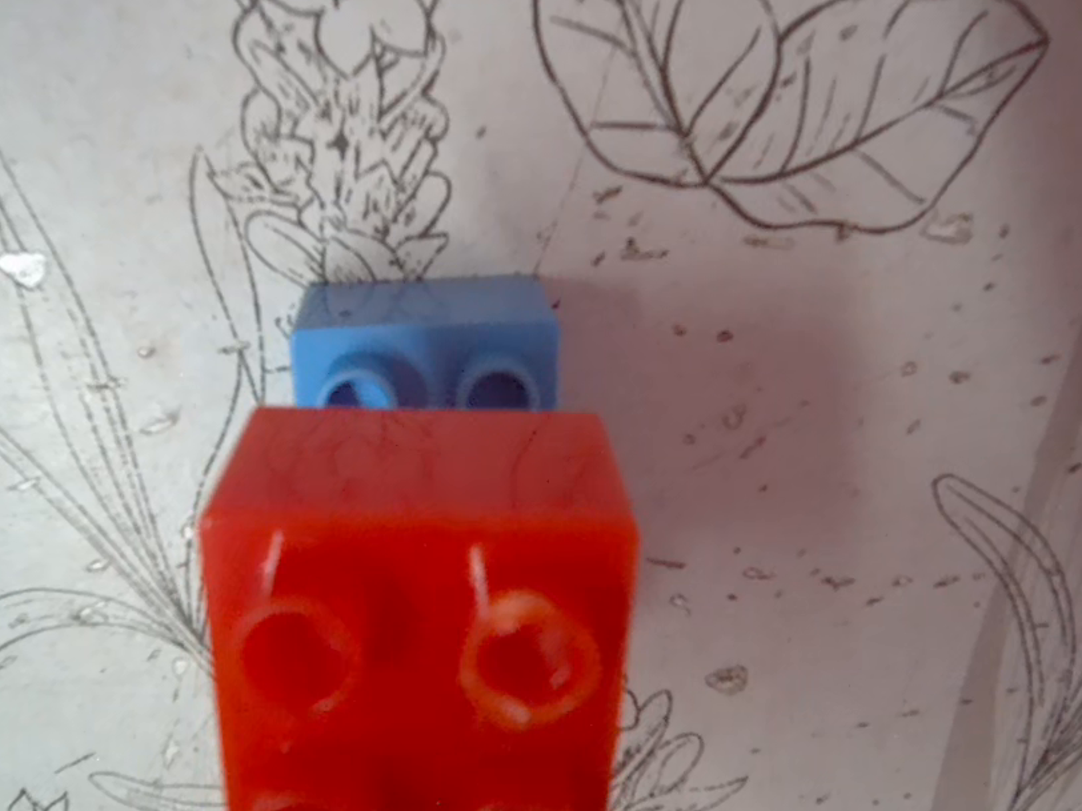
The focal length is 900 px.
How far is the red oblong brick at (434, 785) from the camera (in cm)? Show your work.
True size ≈ 3.0 cm
Edges: (225, 783), (610, 788)
Size in the image = √((610 - 225)² + (788 - 783)²) = 385 px
Depth = focal length · true size / size in the image = 900 · 3.0 / 385 = 7.0 cm
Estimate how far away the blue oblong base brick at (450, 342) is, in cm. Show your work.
True size ≈ 3.2 cm
Edges: (289, 342), (560, 342)
Size in the image = 560 - 289 = 271 px
Depth = focal length · true size / size in the image = 900 · 3.2 / 271 = 10.6 cm
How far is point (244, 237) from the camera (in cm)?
11.9
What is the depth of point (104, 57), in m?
0.11
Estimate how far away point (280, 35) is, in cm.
11.1
